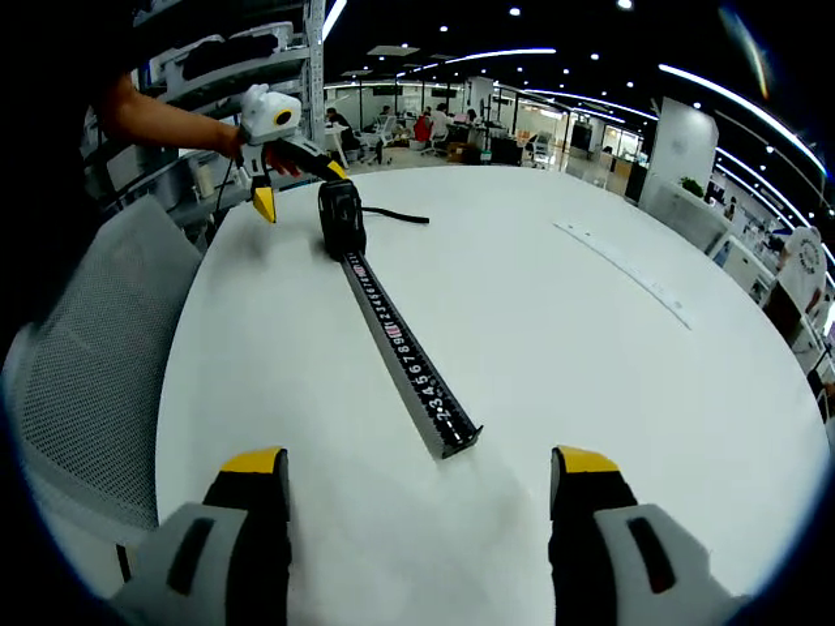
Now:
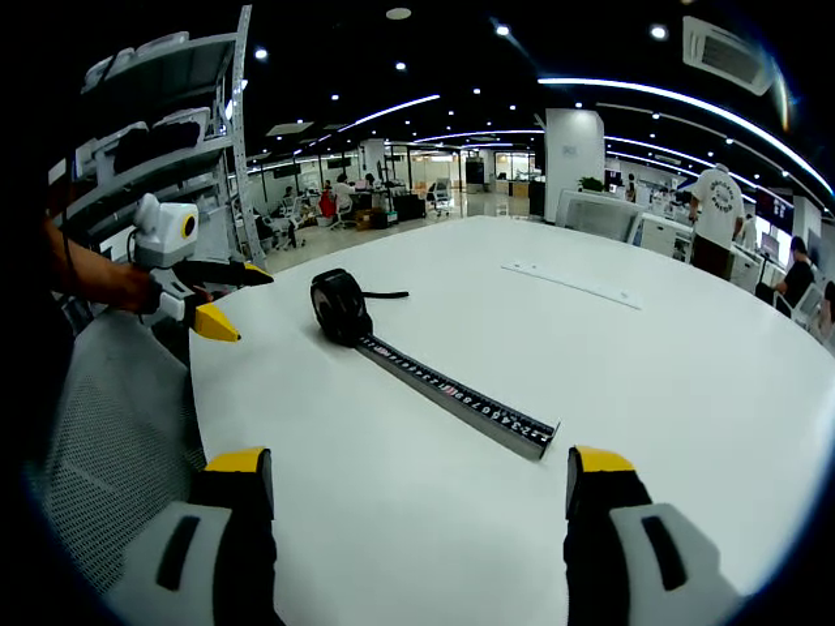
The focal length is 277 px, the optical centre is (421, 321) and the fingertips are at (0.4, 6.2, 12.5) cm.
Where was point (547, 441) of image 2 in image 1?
[462, 442]
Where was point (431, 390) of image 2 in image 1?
[376, 325]
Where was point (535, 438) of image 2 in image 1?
[447, 431]
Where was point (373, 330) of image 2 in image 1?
[366, 248]
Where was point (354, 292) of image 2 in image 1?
[349, 204]
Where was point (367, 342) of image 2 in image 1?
[352, 258]
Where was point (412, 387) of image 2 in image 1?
[364, 318]
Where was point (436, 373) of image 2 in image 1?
[393, 308]
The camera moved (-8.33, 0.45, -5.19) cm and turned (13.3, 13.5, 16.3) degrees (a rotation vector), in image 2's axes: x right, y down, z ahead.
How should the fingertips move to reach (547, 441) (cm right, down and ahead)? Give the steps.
Match in image 1: (462, 442)
Lens distortion: too large to triangulate
Depth by eye: about 18.0 cm
Right of the camera: about 9.5 cm
Down from the camera: about 9.0 cm
From the fingertips = (right, down, depth) - fingertips = (9.5, 9.0, 18.0) - (0.4, 6.2, 12.5) = (9.1, 2.8, 5.5) cm
Would the fingertips close on that exact spot? no
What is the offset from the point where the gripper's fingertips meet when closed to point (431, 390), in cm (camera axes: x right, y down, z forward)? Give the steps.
Match in image 1: (376, 325)
Lens distortion: small
With the camera's turn undone = (376, 325) rotated by (-13.3, -13.5, -16.3) degrees = (316, 417)
Shift in x = 316 - 431 = -115 px
Pixels from centre = 316 - 421 = -105 px
Depth = (focal length * move right - pixels from centre * move ahead) / shift = (277 * (-8.33) - (-105) * (-5.19)) / (-115) = (-2307.41 - 544.95) / (-115) = -2852.36 / (-115) = 24.8 cm
Right of the camera = (x - centre x) * depth / focal length = (431 - 421) * 24.8 / 277 = 0.9 cm
Down from the camera = (y - centre y) * depth / focal length = (390 - 321) * 24.8 / 277 = 6.2 cm
From the fingertips = (right, down, depth) - fingertips = (0.9, 6.2, 24.8) - (0.4, 6.2, 12.5) = (0.5, 0.0, 12.3) cm
Would the fingertips close on that exact spot? no
